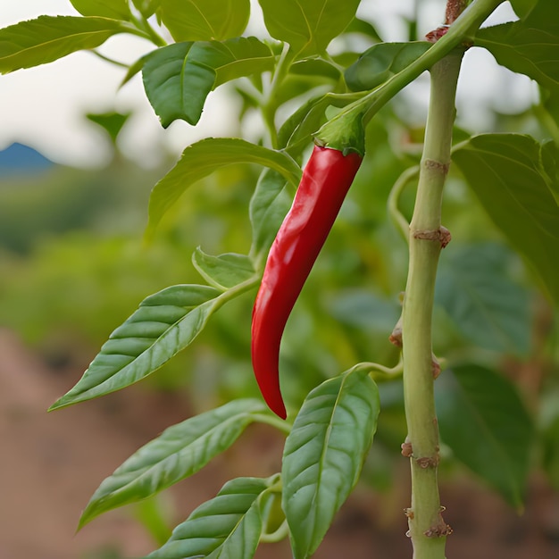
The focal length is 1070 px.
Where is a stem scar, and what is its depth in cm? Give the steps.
Position in the image: (435, 236)
Endpoints: (413, 233), (451, 237)
Size in the image = √((451 − 413)² + (237 − 233)²) = 38 px
True size ≈ 1.4 cm
Depth = focal length × true size ÷ size in the image = 1070 × 1.4 ÷ 38 = 39.4 cm
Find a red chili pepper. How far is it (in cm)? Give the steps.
Position in the image: (297, 259)
Endpoints: (268, 404), (332, 149)
Size in the image = √((332 − 268)² + (404 − 149)²) = 263 px
True size ≈ 9.5 cm
Depth = focal length × true size ÷ size in the image = 1070 × 9.5 ÷ 263 = 38.7 cm
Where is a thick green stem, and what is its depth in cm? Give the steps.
Position in the image: (420, 317)
Endpoints: (416, 556), (441, 60)
Size in the image = √((441 − 416)² + (556 − 60)²) = 497 px
True size ≈ 18.4 cm
Depth = focal length × true size ÷ size in the image = 1070 × 18.4 ÷ 497 = 39.6 cm
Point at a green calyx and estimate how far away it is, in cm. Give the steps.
Position in the image: (344, 132)
Endpoints: (315, 143), (363, 126)
Size in the image = √((363 − 315)² + (143 − 126)²) = 51 px
True size ≈ 1.8 cm
Depth = focal length × true size ÷ size in the image = 1070 × 1.8 ÷ 51 = 37.8 cm
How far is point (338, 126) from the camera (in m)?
0.37
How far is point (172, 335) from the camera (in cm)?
39.6
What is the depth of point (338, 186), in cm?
37.9
